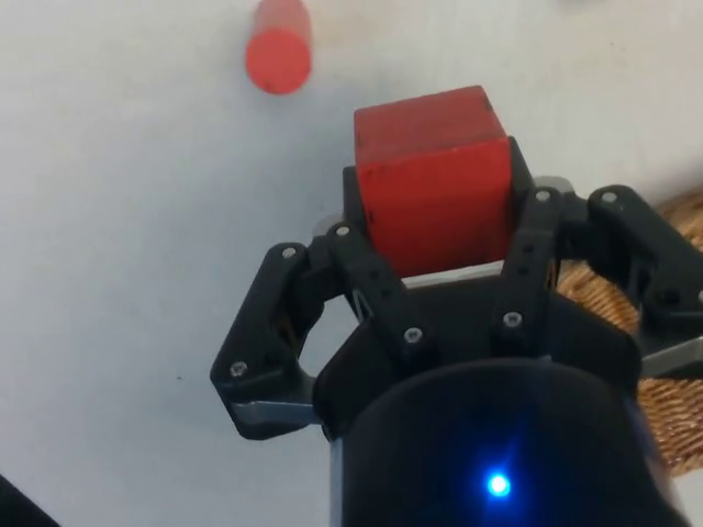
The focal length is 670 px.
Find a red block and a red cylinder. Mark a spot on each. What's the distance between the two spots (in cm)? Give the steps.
Red block: pixel (433, 153), depth ~ 18.6 cm
Red cylinder: pixel (279, 48), depth ~ 28.5 cm
Difference in the image plane ~ 8.2 cm
Depth difference = 28.5 - 18.6 = 9.9 cm
Distance = sqrt(difference in the image plane**2 + depth difference**2) = sqrt(8.2**2 + 9.9**2) = 12.9 cm
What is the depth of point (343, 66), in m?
0.35
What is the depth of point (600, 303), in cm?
41.1
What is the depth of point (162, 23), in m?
0.34
